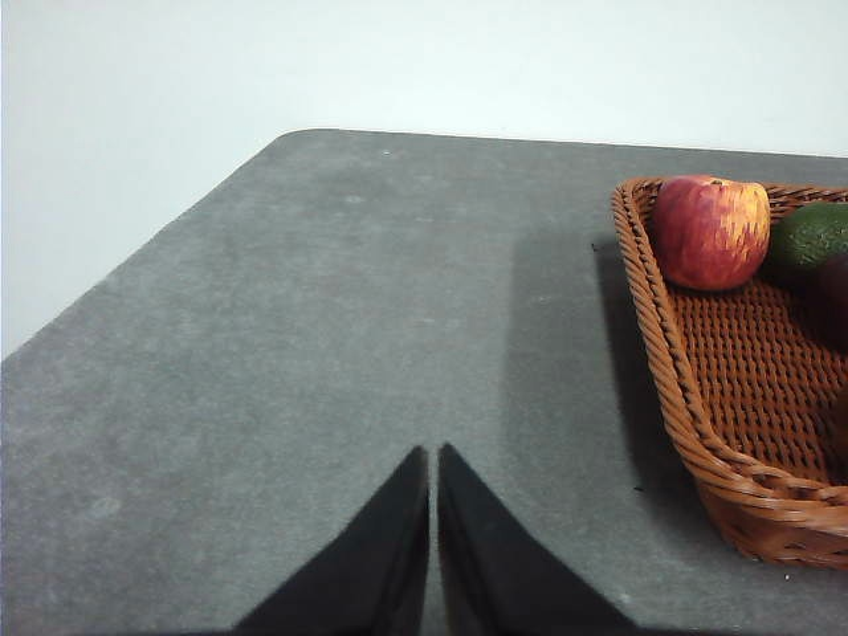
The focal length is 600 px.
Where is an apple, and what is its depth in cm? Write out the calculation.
Location: (710, 221)
Endpoints: (710, 176), (710, 289)
Size in pixels = 289 − 176 = 113 px
True size ≈ 6.9 cm
Depth = focal length × true size ÷ size in pixels = 600 × 6.9 ÷ 113 = 36.6 cm
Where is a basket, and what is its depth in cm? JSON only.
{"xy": [749, 384], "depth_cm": 31.4}
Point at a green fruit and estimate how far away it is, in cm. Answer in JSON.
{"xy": [811, 235], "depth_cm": 36.7}
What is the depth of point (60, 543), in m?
0.237
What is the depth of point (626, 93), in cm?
66.2
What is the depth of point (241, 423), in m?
0.296
